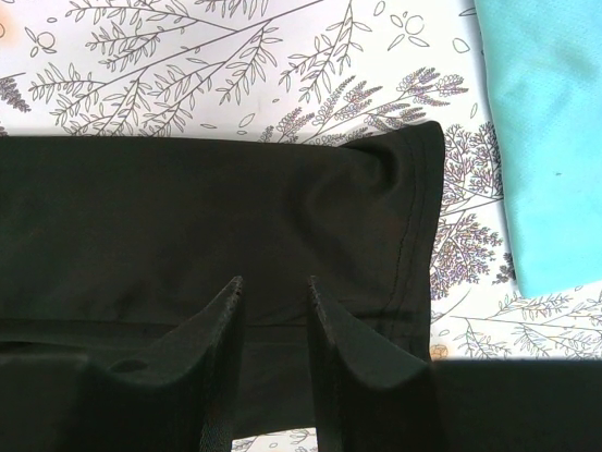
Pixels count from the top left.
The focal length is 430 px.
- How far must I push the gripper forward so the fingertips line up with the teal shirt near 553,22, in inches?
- 3.5 inches
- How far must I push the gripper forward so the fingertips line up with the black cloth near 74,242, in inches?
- 2.1 inches
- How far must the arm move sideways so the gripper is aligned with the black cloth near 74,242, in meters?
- left 0.103 meters
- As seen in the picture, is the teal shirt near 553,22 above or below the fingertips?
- above
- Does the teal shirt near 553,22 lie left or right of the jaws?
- right
